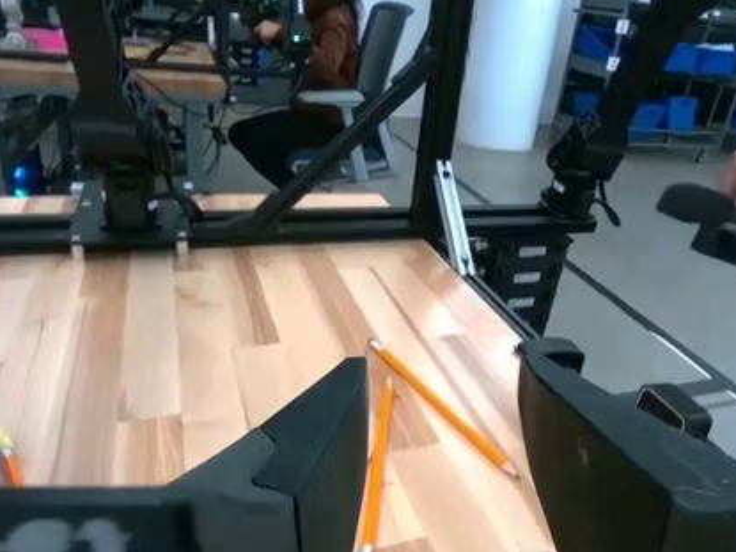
In camera coordinates, point x=543, y=268 has a depth of 33.4 inches.
Along the viewing axis, point x=534, y=4 lies beyond point x=607, y=531 by 149.8 inches.
Between point x=93, y=206 and point x=258, y=153, the one lying at greater depth is point x=258, y=153.
From the camera's viewpoint, the farther of point x=593, y=50 and point x=625, y=457 is point x=593, y=50.
A straight line from point x=534, y=4 to point x=607, y=531 would be 172.8 inches long.
The direct distance between point x=258, y=153 and point x=593, y=50 works out to 134.6 inches.
